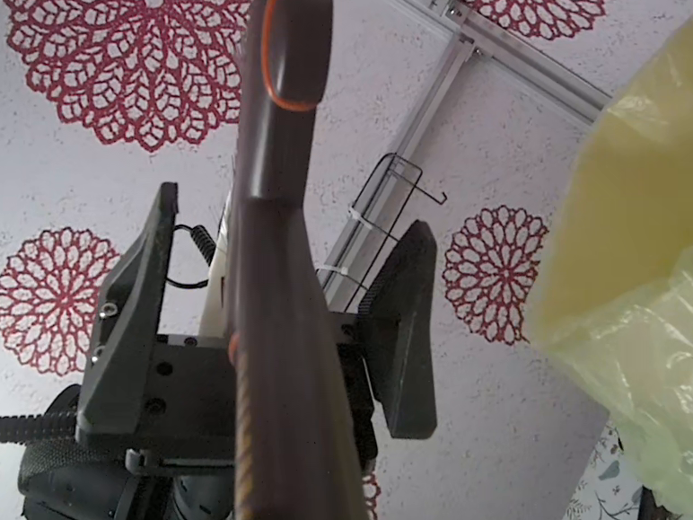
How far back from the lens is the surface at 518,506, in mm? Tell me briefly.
Maybe 786 mm.
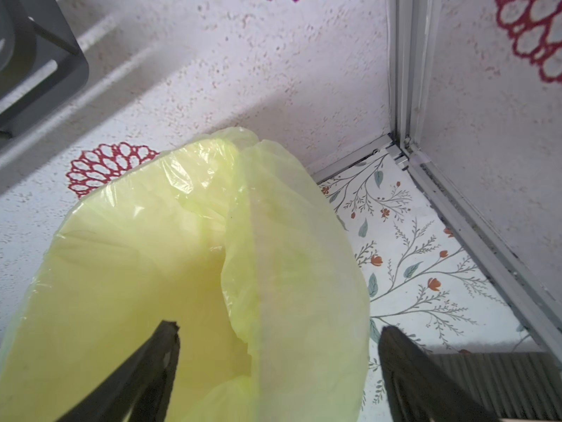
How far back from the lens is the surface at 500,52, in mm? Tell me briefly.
Maybe 226 mm.
